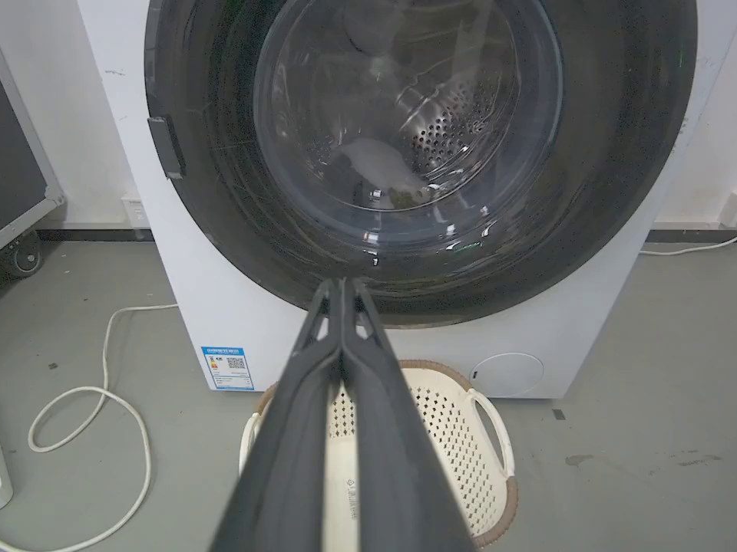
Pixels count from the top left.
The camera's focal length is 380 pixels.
viewer distance to the surface at [261, 31]: 0.33 metres
the surface at [108, 273] compared to the surface at [23, 425], nearer: The surface at [23, 425]
farther from camera (the surface at [538, 366] vs the surface at [249, 103]): The surface at [538, 366]
the surface at [432, 296] distance from lens: 0.46 metres
range to the surface at [171, 504]: 0.53 metres
